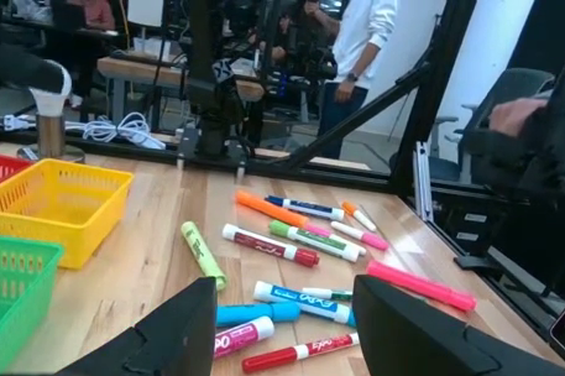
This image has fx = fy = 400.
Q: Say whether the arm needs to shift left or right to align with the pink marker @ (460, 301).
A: Right
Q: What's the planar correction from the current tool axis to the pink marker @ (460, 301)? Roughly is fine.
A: Right by 22 centimeters and down by 17 centimeters
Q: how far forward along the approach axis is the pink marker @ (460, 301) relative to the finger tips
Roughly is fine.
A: 29 centimeters
